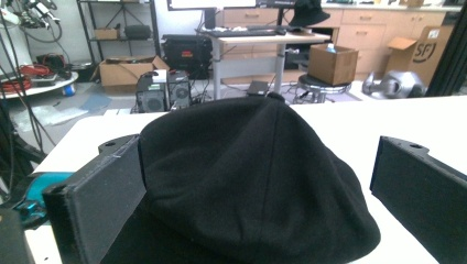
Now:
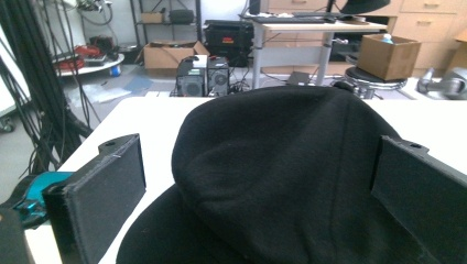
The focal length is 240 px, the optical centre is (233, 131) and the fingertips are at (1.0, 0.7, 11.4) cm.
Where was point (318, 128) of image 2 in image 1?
[252, 132]
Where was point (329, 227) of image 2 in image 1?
[262, 210]
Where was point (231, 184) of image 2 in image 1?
[181, 184]
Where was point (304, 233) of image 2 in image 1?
[240, 216]
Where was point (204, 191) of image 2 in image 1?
[157, 192]
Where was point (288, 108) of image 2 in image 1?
[230, 118]
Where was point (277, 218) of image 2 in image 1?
[217, 206]
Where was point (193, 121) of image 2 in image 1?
[147, 135]
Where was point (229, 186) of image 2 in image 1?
[179, 186]
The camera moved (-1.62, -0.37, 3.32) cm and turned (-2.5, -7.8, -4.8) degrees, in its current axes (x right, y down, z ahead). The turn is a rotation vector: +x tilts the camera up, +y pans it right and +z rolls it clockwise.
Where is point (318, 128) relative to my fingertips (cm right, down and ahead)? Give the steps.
Same point in image 1: (252, 132)
Lens distortion: small
Without the rotation = (252, 132) rotated by (2.5, 7.8, 4.8) degrees = (286, 124)
Shift in x = 286 - 318 = -32 px
Pixels from centre = 286 - 233 = 53 px
Depth = (focal length * move right - pixels from centre * move ahead) / shift = (240 * (-1.62) - 53 * 3.32) / (-32) = (-388.8 - 175.96) / (-32) = -564.76 / (-32) = 17.6 cm
Right of the camera = (x - centre x) * depth / focal length = (318 - 233) * 17.6 / 240 = 6.2 cm
Down from the camera = (y - centre y) * depth / focal length = (128 - 131) * 17.6 / 240 = -0.2 cm
From the fingertips = (right, down, depth) - fingertips = (6.2, -0.2, 17.6) - (1.0, 0.7, 11.4) = (5.2, -0.9, 6.2) cm
Between the fingers? no
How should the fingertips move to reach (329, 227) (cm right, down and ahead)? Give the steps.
Same point in image 1: (262, 210)
Lens distortion: small
Without the rotation = (262, 210) rotated by (2.5, 7.8, 4.8) degrees = (289, 204)
Shift in x = 289 - 329 = -40 px
Pixels from centre = 289 - 233 = 56 px
Depth = (focal length * move right - pixels from centre * move ahead) / shift = (240 * (-1.62) - 56 * 3.32) / (-40) = (-388.8 - 185.92) / (-40) = -574.72 / (-40) = 14.4 cm
Right of the camera = (x - centre x) * depth / focal length = (329 - 233) * 14.4 / 240 = 5.8 cm
Down from the camera = (y - centre y) * depth / focal length = (227 - 131) * 14.4 / 240 = 5.8 cm
From the fingertips = (right, down, depth) - fingertips = (5.8, 5.8, 14.4) - (1.0, 0.7, 11.4) = (4.8, 5.1, 3.0) cm
Between the fingers? no
